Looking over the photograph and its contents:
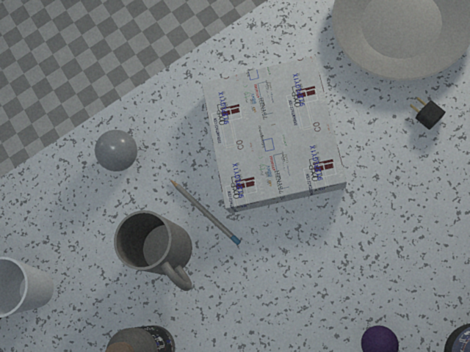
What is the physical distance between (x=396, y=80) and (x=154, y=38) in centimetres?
107.8

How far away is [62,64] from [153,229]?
1.11 metres

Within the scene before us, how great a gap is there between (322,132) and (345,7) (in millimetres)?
188

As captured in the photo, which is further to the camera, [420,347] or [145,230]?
[145,230]

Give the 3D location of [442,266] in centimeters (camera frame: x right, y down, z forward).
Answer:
(25.2, 11.0, 66.5)

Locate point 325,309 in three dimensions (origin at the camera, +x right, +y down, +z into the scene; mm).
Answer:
(112, 164, 676)

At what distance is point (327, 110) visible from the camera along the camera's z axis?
694 millimetres

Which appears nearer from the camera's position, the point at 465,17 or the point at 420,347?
the point at 420,347

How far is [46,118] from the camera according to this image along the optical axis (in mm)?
1634

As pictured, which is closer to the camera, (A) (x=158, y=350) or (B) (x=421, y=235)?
(A) (x=158, y=350)

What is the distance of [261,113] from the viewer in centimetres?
70.7

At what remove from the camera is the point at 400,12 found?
74.5 cm

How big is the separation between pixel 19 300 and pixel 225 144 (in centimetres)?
34.5

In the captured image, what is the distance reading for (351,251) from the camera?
2.253 feet

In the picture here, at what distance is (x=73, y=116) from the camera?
162.1 cm

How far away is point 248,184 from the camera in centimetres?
68.8

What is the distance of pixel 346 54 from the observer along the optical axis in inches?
28.39
